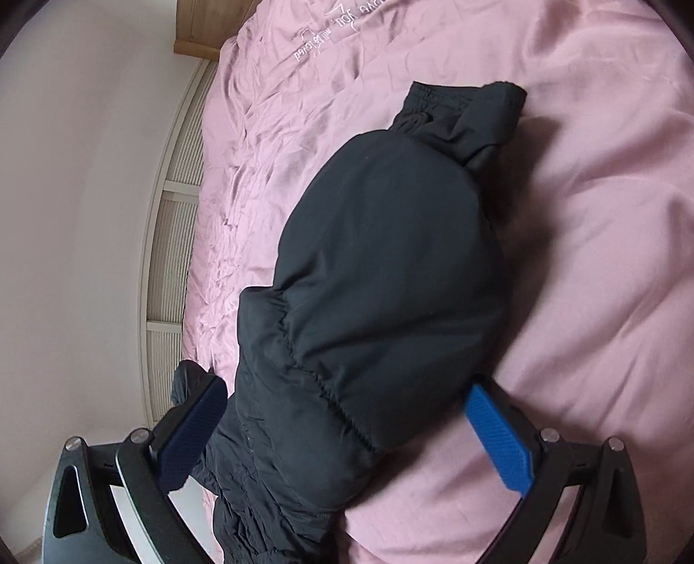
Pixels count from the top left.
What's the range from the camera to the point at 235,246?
48.8 cm.

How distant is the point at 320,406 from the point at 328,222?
7.6 cm.

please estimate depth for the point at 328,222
10.9 cm.

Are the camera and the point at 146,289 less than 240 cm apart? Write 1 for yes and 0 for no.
1

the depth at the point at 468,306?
8.6 cm.

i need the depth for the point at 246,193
46.6 cm.

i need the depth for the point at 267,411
13.1 cm.

